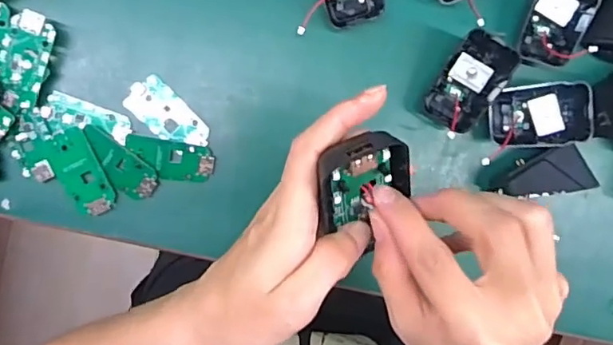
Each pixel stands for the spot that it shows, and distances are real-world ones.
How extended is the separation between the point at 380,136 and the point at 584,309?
31.3cm

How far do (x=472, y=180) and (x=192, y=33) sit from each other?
0.242 m

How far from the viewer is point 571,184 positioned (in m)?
0.384

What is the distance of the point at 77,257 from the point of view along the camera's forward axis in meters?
1.155

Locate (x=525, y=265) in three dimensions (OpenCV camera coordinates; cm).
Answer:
(8.9, 3.8, 21.7)

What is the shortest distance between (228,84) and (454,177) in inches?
7.44

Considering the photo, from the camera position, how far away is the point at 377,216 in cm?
24.4

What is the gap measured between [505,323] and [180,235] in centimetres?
25.1

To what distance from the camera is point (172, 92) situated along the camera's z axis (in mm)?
385

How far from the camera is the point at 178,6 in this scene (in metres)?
0.381

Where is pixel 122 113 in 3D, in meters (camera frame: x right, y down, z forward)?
(-0.133, -0.043, 0.385)

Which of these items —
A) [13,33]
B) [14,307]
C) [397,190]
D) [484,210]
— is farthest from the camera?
[14,307]

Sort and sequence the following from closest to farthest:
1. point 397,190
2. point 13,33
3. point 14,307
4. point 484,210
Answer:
point 484,210 < point 397,190 < point 13,33 < point 14,307

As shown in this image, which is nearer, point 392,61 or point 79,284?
point 392,61

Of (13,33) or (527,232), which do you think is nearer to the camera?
(527,232)

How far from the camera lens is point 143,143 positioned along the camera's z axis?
0.383 metres

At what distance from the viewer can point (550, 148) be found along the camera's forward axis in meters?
0.396

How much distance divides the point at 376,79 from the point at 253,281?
0.716ft

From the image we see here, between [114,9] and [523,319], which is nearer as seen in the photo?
[523,319]

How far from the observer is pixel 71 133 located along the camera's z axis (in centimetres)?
37.3

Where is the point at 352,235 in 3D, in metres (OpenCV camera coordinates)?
(0.021, 0.030, 0.249)

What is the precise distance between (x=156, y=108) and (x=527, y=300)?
0.278 metres

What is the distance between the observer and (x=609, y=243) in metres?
0.437
